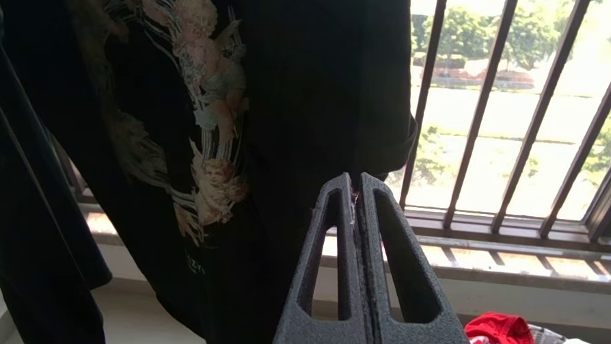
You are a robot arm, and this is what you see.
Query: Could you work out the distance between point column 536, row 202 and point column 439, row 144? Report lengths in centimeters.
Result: I'd say 32.4 cm.
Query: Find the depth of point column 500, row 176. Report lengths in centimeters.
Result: Its depth is about 108.0 cm.
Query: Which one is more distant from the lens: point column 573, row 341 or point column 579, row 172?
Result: The farther one is point column 579, row 172.
